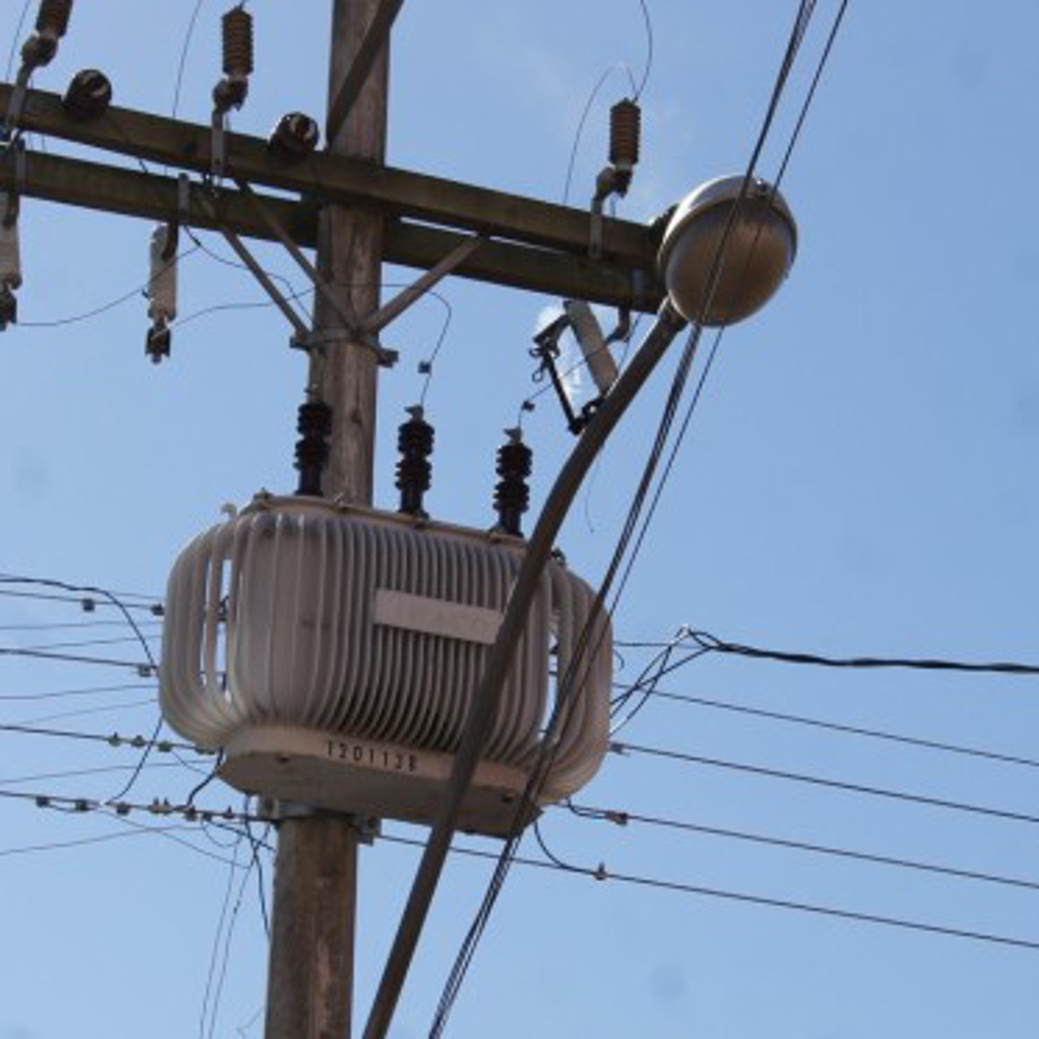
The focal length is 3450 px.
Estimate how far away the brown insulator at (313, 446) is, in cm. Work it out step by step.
Opposite edges: (317, 398), (310, 495)
Physical span ≈ 29.3 cm
Span in pixels = √((317 − 310)² + (495 − 398)²) = 97 px
Depth = focal length × physical span ÷ span in pixels = 3450 × 29.3 ÷ 97 = 1042.1 cm
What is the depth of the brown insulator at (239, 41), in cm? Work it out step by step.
Opposite edges: (237, 5), (237, 78)
Physical span ≈ 23.6 cm
Span in pixels = 78 − 5 = 73 px
Depth = focal length × physical span ÷ span in pixels = 3450 × 23.6 ÷ 73 = 1115.3 cm
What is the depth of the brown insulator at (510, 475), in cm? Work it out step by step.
Opposite edges: (516, 428), (509, 535)
Physical span ≈ 33.4 cm
Span in pixels = √((516 − 509)² + (535 − 428)²) = 107 px
Depth = focal length × physical span ÷ span in pixels = 3450 × 33.4 ÷ 107 = 1076.9 cm
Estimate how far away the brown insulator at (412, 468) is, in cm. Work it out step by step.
Opposite edges: (419, 404), (410, 515)
Physical span ≈ 34.0 cm
Span in pixels = √((419 − 410)² + (515 − 404)²) = 111 px
Depth = focal length × physical span ÷ span in pixels = 3450 × 34.0 ÷ 111 = 1056.8 cm
